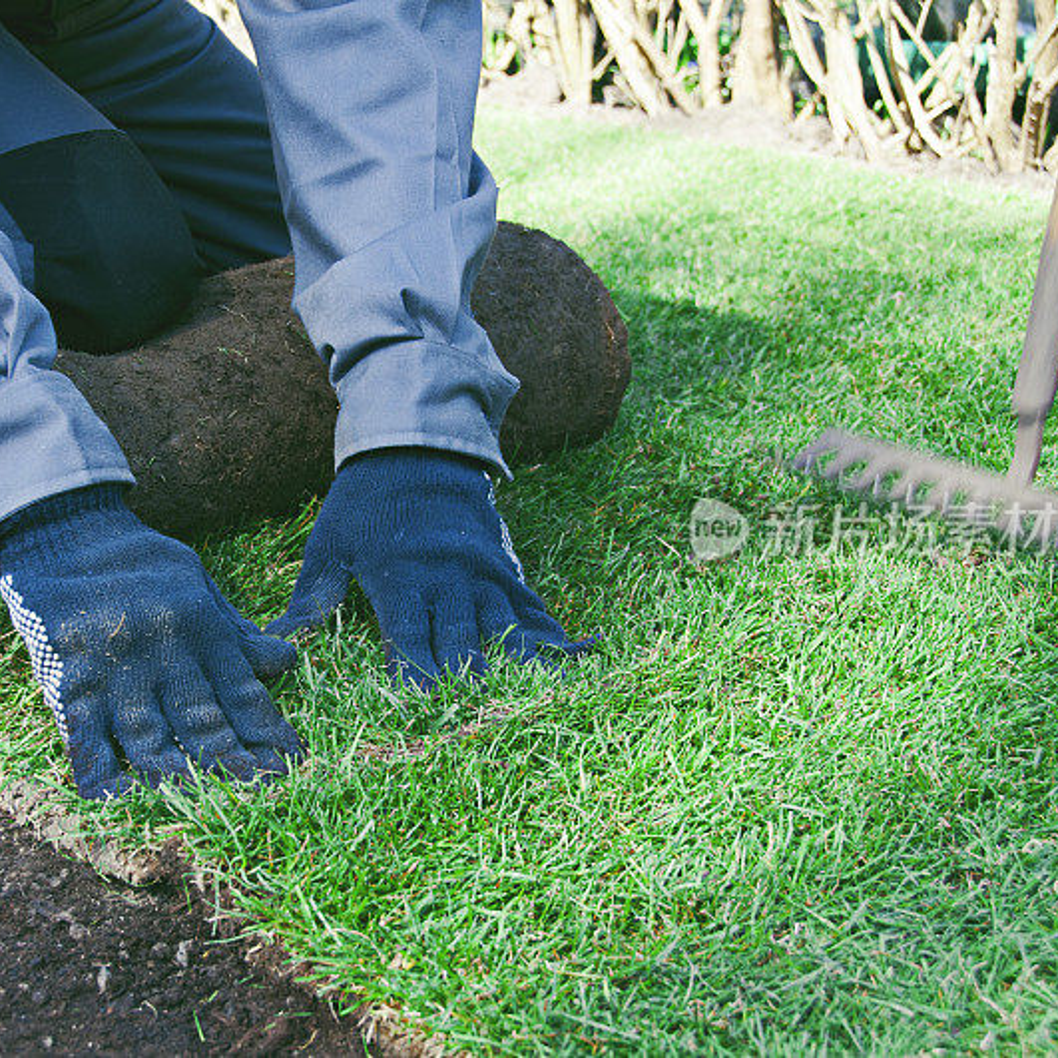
Compared to 5 cm, is the blue knitted glove @ (421,564) wider? Answer yes or no.
Answer:
Yes.
Which of these two is further from the camera: the blue knitted glove @ (421,564), the dark knee patch on trousers @ (98,238)?
Answer:
The dark knee patch on trousers.
